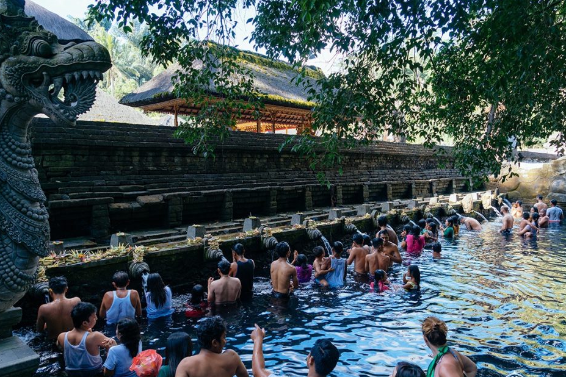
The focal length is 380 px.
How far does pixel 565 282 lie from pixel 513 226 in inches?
355

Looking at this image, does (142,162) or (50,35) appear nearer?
(50,35)

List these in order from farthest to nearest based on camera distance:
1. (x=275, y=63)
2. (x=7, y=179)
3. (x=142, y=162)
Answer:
(x=275, y=63) → (x=142, y=162) → (x=7, y=179)

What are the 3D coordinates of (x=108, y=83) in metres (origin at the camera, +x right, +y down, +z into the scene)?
(-20.19, -12.10, 44.31)

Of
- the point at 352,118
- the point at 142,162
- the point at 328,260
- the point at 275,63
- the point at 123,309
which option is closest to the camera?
the point at 123,309

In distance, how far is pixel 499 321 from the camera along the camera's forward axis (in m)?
6.50

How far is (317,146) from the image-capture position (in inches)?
568

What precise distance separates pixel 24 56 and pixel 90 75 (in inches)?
19.9

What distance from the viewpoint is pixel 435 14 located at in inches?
231

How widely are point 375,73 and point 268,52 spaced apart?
90.9 inches

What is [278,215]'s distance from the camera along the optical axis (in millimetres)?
14121

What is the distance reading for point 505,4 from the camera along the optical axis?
555cm

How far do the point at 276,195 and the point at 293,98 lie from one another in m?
5.65

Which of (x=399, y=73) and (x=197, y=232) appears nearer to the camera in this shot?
(x=399, y=73)

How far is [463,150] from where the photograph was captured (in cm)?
682

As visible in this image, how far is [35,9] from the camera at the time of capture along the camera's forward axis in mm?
4986

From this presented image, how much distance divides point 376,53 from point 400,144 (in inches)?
729

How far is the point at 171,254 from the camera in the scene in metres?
8.18

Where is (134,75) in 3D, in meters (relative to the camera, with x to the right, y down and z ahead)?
(-19.14, -14.54, 49.21)

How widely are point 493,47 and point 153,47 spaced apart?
239 inches

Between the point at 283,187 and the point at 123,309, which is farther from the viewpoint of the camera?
the point at 283,187

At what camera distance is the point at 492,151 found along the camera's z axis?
661cm

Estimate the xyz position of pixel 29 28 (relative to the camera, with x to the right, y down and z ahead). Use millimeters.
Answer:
(-2016, -1270, 3060)
